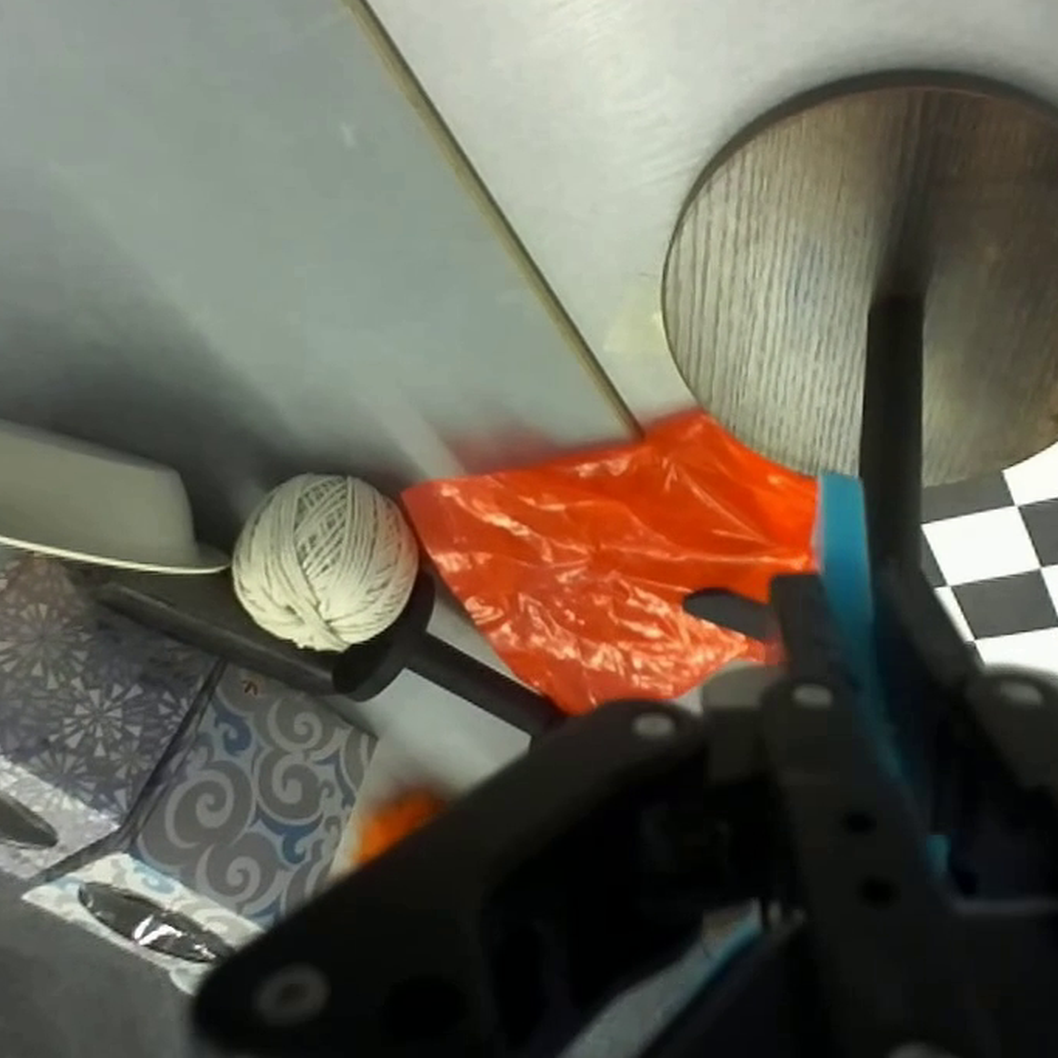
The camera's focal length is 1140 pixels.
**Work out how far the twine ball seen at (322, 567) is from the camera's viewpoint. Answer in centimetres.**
48.6 centimetres

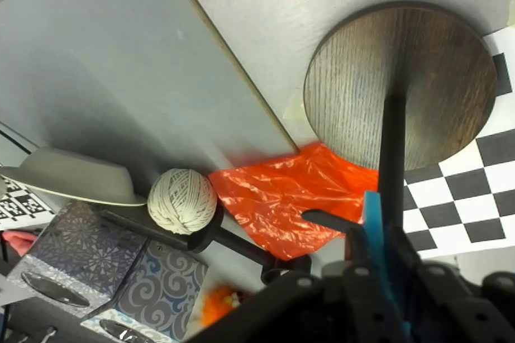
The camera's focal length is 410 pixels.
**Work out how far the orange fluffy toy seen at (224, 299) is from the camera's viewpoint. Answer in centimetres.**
69.4 centimetres

